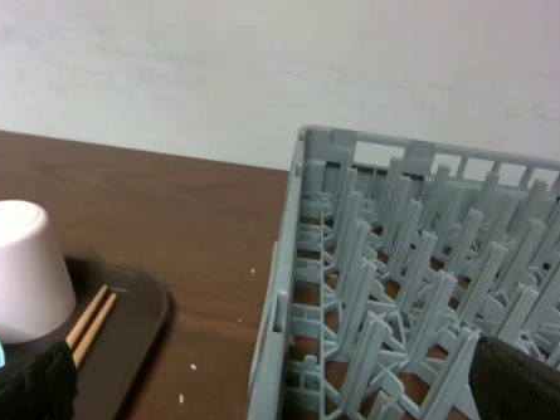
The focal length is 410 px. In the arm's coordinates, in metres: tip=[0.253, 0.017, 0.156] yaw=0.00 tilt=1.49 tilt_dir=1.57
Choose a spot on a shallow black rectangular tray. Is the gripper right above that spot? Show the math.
Shallow black rectangular tray: at (136, 320)
Spot straight below the gripper: below the image
Gap right in the image: about -0.090 m
Gap up in the image: about 0.179 m
Image right, in the arm's axes = (cos(yaw), sin(yaw)) = (cos(0.00), sin(0.00)) = (1.000, 0.000)
Image up, in the arm's axes = (-sin(yaw), cos(yaw)) = (0.000, 1.000)
Move = gap right * image right + gap up * image up = -0.090 * (1.000, 0.000) + 0.179 * (0.000, 1.000) = (-0.090, 0.179) m
Goal = tip + move = (0.253, 0.017) + (-0.090, 0.179) = (0.163, 0.196) m
Distance to move = sqrt((-0.090)^2 + 0.179^2) = 0.200 m
Lined up (within 0.02 m)? 0.200 >= 0.02, so no
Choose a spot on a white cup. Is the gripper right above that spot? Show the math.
White cup: at (19, 299)
Spot straight below the gripper: below the image
Gap right in the image: about -0.159 m
Gap up in the image: about 0.150 m
Image right, in the arm's axes = (cos(yaw), sin(yaw)) = (cos(0.00), sin(0.00)) = (1.000, 0.000)
Image up, in the arm's axes = (-sin(yaw), cos(yaw)) = (0.000, 1.000)
Move = gap right * image right + gap up * image up = -0.159 * (1.000, 0.000) + 0.150 * (0.000, 1.000) = (-0.159, 0.150) m
Goal = tip + move = (0.253, 0.017) + (-0.159, 0.150) = (0.094, 0.167) m
Distance to move = sqrt((-0.159)^2 + 0.150^2) = 0.219 m
Lined up (within 0.02 m)? 0.219 >= 0.02, so no
